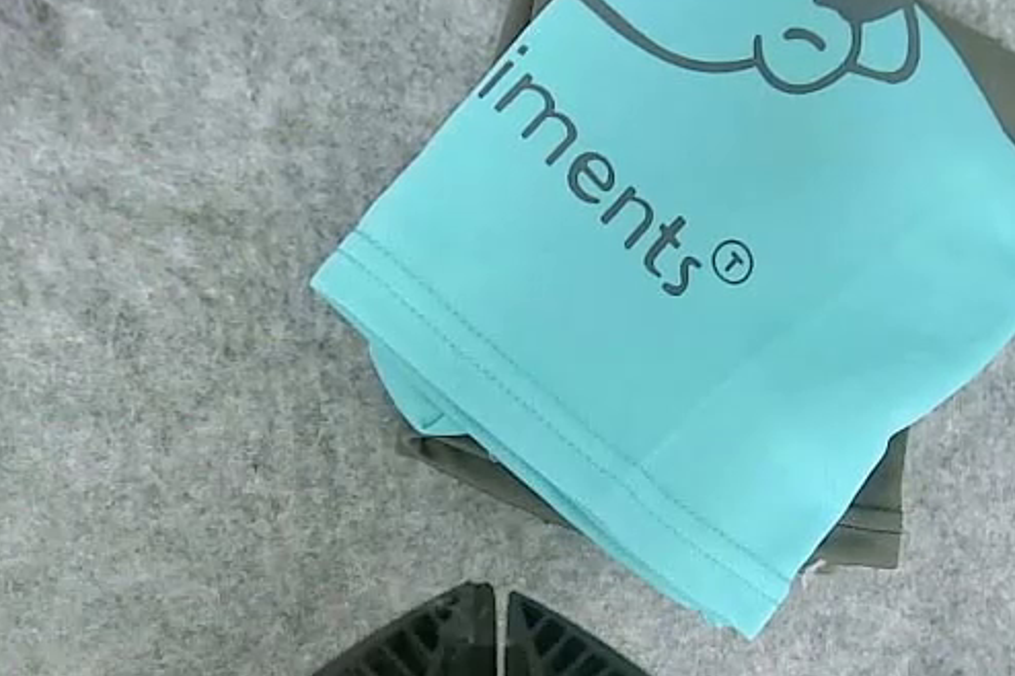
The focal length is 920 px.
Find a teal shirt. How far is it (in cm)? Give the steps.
Position in the image: (732, 220)
Edges: (517, 471), (920, 13)
Size in the image = sqrt((920 - 517)**2 + (471 - 13)**2) = 610 px
True size ~ 16.4 cm
Distance from the camera = focal length * true size / size in the image = 920 * 16.4 / 610 = 24.7 cm
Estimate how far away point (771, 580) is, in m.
0.235
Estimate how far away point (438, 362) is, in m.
0.222
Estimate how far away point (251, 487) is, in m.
0.263
